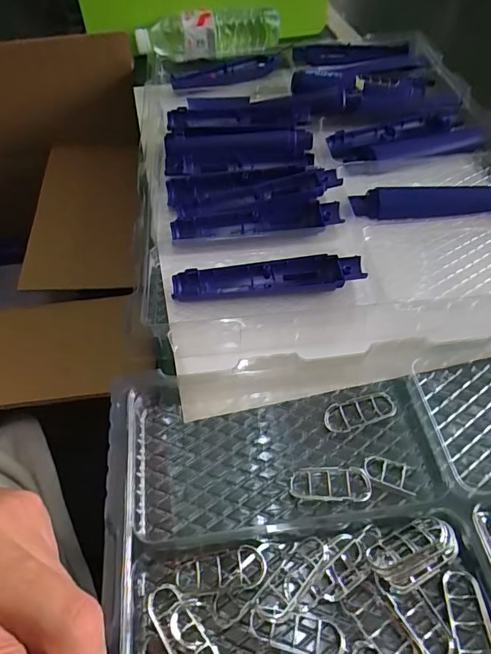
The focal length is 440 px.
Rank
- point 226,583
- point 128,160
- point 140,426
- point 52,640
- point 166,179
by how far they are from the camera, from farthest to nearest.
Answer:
point 128,160, point 166,179, point 140,426, point 226,583, point 52,640

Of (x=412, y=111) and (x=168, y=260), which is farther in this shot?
(x=412, y=111)

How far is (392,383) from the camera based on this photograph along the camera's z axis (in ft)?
1.11

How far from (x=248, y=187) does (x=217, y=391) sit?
0.771 feet

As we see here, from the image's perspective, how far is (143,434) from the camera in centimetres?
31.7

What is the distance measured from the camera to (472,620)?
0.25 m

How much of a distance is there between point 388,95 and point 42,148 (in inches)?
22.68

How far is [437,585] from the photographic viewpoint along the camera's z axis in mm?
261

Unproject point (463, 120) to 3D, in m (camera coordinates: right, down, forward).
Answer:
(0.273, -0.258, 0.555)

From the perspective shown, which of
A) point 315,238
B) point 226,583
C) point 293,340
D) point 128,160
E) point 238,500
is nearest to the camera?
point 226,583

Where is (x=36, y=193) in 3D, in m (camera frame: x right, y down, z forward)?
(-0.389, -0.249, 0.826)

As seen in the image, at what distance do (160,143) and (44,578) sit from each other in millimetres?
476

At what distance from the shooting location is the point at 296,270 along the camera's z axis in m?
0.40

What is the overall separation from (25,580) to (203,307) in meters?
0.26

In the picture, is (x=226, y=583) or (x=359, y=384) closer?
(x=226, y=583)

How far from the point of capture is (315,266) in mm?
401

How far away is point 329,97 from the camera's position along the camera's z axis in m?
0.54

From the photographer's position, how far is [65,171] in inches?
30.93

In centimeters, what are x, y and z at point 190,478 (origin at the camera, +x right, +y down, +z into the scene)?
(-3.7, 10.2, 30.0)

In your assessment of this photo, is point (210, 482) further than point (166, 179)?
No

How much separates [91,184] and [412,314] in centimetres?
63.4

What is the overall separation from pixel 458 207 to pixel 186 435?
1.154ft

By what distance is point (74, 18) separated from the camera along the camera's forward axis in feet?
3.62
